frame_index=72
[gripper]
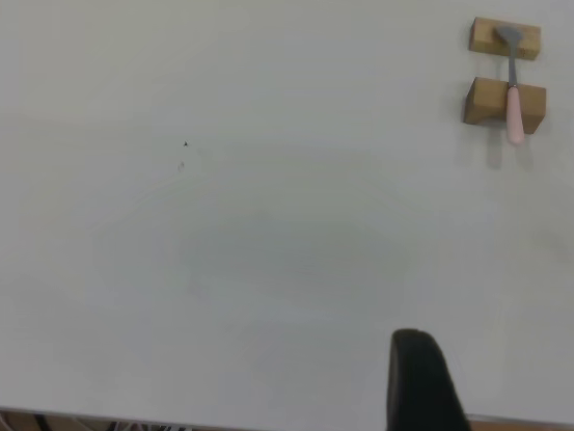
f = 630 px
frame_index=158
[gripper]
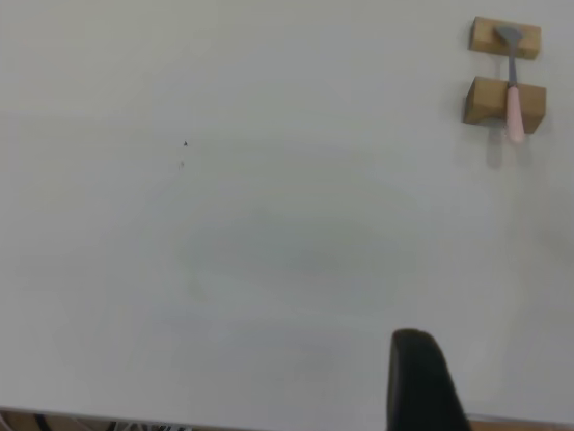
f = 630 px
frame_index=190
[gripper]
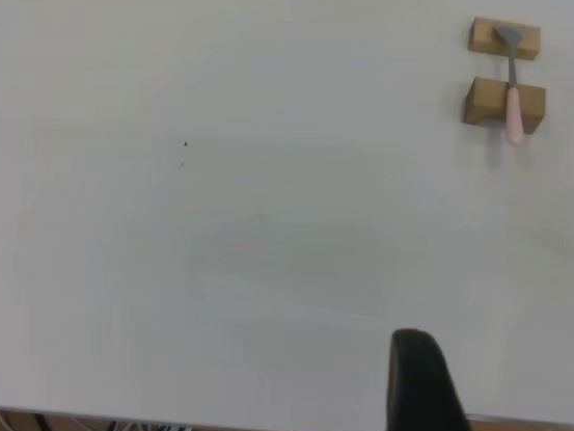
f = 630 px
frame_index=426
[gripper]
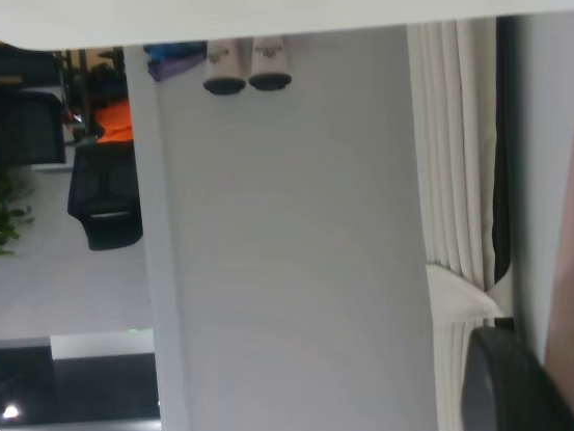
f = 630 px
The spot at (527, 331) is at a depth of 105 cm.
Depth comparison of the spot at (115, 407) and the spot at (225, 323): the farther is the spot at (115, 407).
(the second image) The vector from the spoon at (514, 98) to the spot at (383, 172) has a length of 12 cm.
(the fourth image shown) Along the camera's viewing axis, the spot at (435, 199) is 110 cm out.
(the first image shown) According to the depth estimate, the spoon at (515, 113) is 52 cm from the camera.
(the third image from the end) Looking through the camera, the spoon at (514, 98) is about 52 cm away.
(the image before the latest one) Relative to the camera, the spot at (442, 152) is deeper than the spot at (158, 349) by 8 cm.
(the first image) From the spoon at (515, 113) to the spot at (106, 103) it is 35 cm.
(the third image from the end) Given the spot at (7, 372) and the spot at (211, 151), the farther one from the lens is the spot at (211, 151).
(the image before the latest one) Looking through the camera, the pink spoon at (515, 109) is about 52 cm away.
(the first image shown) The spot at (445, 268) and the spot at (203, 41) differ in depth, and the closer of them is the spot at (445, 268).
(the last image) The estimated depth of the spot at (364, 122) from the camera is 133 cm.
